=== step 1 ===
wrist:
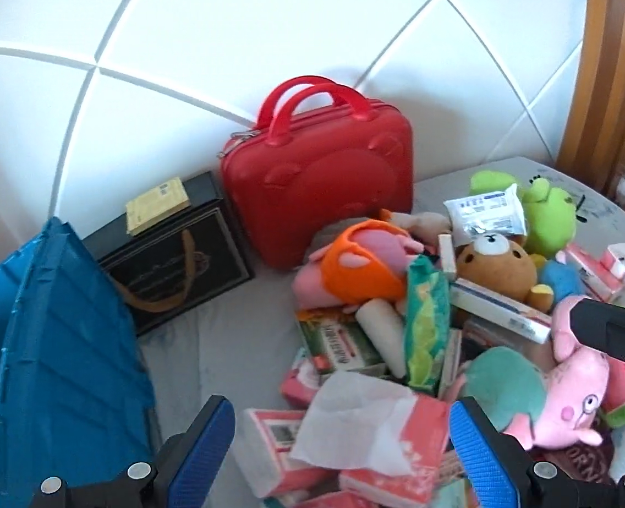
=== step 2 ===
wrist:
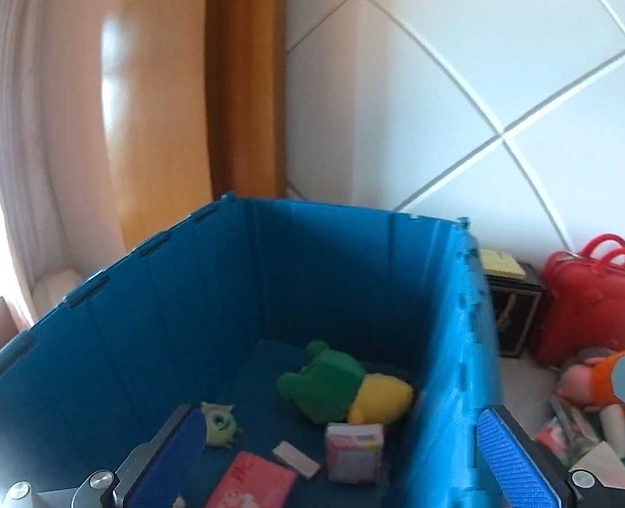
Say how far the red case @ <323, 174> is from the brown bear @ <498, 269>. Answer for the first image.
26.6 cm

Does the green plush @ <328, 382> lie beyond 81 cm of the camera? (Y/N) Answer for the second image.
N

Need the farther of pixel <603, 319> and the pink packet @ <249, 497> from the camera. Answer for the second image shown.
pixel <603, 319>

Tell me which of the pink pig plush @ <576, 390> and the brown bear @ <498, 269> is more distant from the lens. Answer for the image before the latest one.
the brown bear

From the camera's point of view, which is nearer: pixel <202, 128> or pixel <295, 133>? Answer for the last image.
pixel <202, 128>

